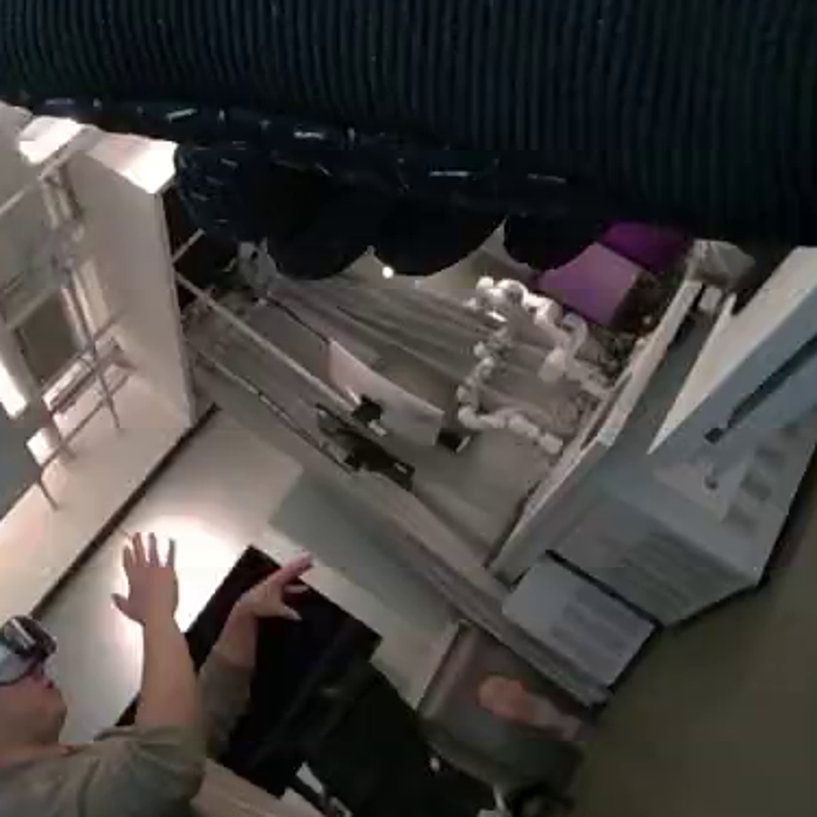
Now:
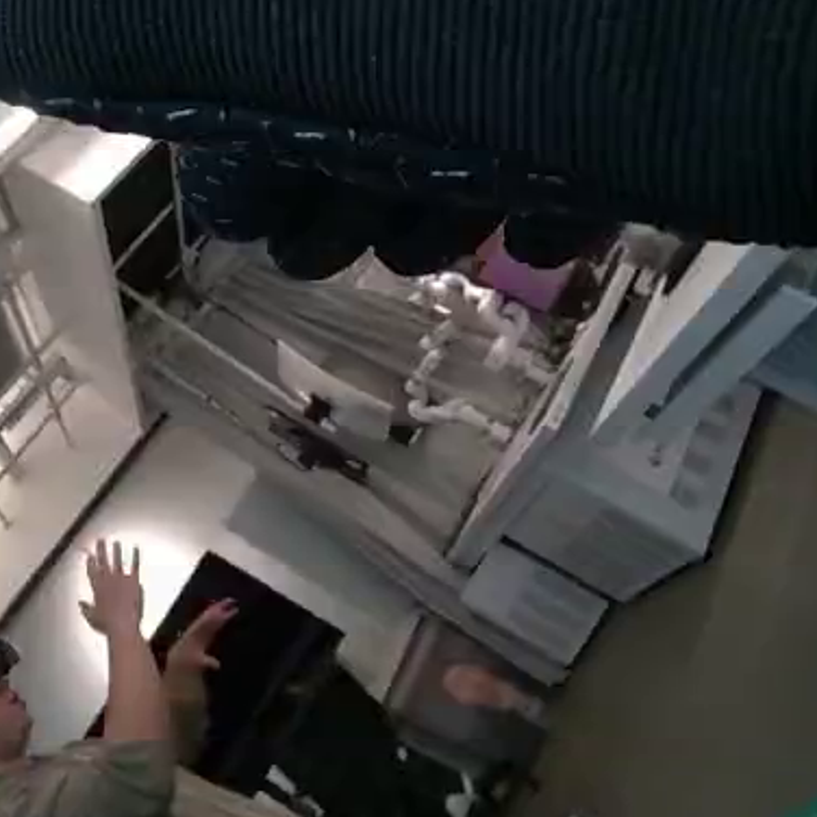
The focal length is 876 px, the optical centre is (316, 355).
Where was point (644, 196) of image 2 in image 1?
on the gripper
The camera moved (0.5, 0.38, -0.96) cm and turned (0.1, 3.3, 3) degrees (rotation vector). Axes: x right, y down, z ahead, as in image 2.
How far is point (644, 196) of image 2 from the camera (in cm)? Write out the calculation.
In image 1: it moves with the camera, so can't triangulate
Depth by eye ≈ 7.2 cm
